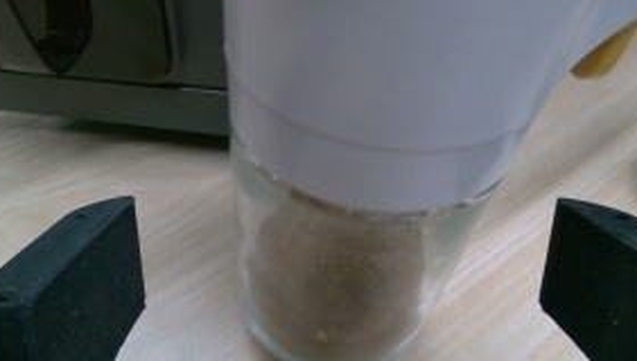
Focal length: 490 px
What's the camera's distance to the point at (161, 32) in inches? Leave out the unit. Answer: 5.7
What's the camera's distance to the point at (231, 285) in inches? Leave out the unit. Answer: 6.0
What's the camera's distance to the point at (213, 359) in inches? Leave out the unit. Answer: 5.3
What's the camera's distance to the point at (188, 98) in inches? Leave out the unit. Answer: 6.6
